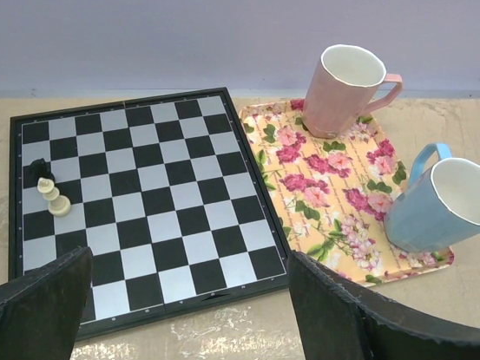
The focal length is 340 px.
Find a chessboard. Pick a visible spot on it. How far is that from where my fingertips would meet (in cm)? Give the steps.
Where the fingertips would meet: pixel (189, 258), depth ≈ 14.8 cm
Chessboard: pixel (159, 177), depth ≈ 43.8 cm
Forward = object depth - fingertip depth = 43.8 - 14.8 = 29.0 cm
Right of the fingertips ≈ -5.4 cm
Down from the fingertips ≈ -5.7 cm
Distance = √(forward² + right² + down²) = √(29.0² + (-5.4)² + (-5.7)²) = 30.0 cm
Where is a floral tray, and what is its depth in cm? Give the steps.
Pixel: (334, 188)
Opposite edges: (289, 102), (389, 281)
Apparent span = √((389 - 289)² + (281 - 102)²) = 205 px
Real span ≈ 29.5 cm
Distance from the camera = focal length · real span / apparent span = 340 · 29.5 / 205 = 48.9 cm
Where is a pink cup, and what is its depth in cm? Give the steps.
Pixel: (350, 74)
Opposite edges: (323, 52), (361, 114)
Apparent span = √((361 - 323)² + (114 - 52)²) = 73 px
Real span ≈ 9.7 cm
Distance from the camera = focal length · real span / apparent span = 340 · 9.7 / 73 = 45.2 cm
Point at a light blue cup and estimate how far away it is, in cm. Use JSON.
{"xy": [437, 214], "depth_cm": 34.7}
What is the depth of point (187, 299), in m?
0.367
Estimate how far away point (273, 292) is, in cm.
39.7
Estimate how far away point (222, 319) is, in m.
0.379
